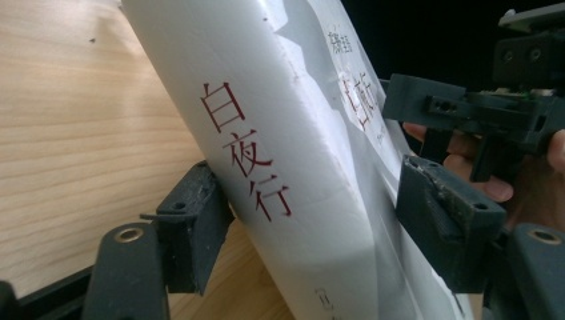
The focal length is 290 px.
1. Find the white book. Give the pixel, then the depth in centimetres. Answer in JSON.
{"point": [280, 134], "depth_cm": 8}
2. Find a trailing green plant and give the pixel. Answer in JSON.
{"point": null}
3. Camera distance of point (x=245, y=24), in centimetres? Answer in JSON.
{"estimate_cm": 7}
